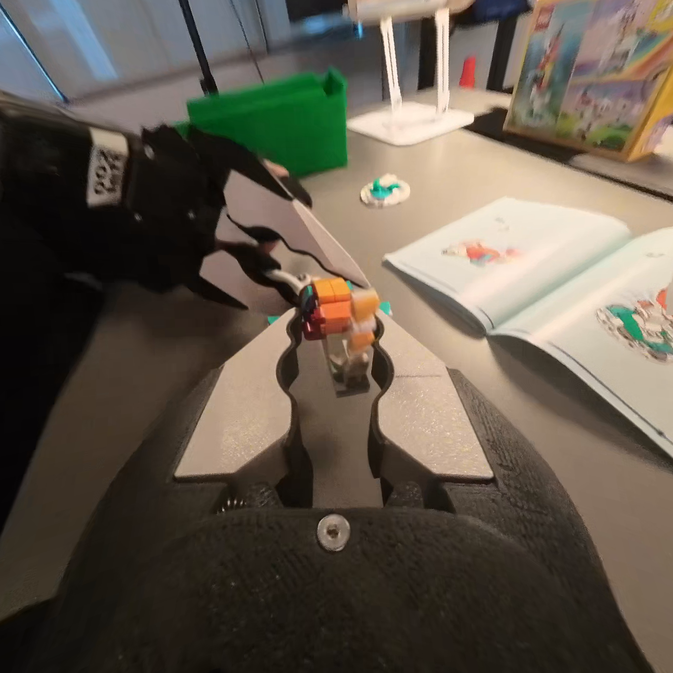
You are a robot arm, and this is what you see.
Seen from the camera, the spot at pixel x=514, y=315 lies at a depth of 20.9cm.
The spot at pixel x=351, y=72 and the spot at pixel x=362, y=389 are 308.4cm apart.
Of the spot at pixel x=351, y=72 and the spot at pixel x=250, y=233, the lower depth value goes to the spot at pixel x=250, y=233.
